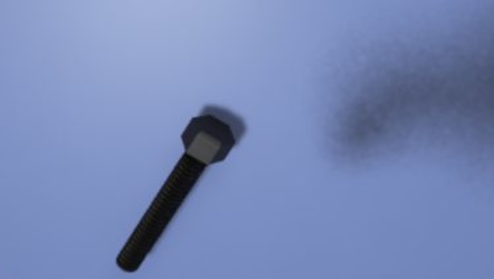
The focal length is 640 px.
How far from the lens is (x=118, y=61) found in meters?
0.19

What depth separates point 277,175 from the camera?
20.1cm

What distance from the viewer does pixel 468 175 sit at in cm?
19.0

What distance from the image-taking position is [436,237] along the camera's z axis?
20.2 cm

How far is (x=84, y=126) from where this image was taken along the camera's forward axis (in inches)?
8.06
